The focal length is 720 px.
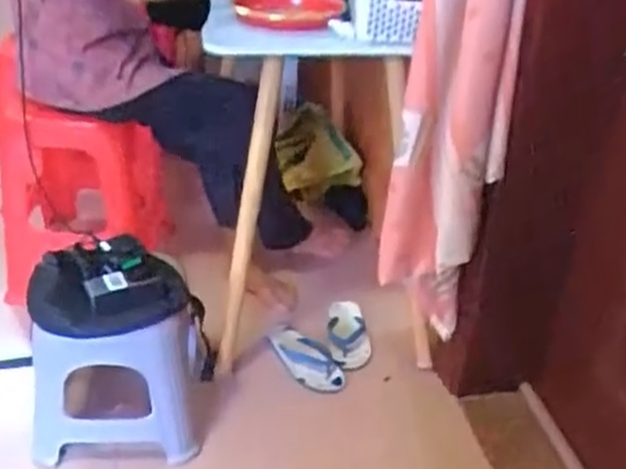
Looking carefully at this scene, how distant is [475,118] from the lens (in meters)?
1.236

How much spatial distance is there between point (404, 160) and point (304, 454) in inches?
26.23

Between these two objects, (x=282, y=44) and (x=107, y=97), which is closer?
(x=282, y=44)

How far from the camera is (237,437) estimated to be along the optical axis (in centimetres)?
152.8

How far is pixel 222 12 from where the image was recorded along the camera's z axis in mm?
1343

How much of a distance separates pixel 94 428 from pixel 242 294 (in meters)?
0.523

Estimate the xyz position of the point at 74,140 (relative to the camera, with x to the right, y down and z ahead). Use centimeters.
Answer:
(-52.0, -20.4, 155.1)

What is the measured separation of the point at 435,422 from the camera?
5.032 feet

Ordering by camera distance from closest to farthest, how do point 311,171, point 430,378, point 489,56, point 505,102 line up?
point 489,56
point 505,102
point 430,378
point 311,171

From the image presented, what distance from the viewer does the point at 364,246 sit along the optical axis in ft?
6.039

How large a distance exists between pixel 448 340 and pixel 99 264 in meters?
0.766

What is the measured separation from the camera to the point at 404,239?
51.98 inches

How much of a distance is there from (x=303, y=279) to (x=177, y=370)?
608 millimetres

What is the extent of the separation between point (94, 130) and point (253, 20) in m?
0.465

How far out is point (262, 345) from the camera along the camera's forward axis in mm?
1642

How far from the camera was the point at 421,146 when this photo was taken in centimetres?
123.2

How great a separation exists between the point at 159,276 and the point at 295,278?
2.008 feet

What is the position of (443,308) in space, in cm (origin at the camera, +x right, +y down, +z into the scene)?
(26.0, 14.8, 144.7)

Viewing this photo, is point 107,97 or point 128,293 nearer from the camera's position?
point 128,293

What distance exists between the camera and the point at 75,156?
5.138 ft

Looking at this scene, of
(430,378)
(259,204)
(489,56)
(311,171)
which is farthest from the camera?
(311,171)

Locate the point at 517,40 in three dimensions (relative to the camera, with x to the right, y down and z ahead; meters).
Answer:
(0.333, -0.316, 1.191)

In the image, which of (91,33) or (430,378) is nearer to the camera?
(91,33)
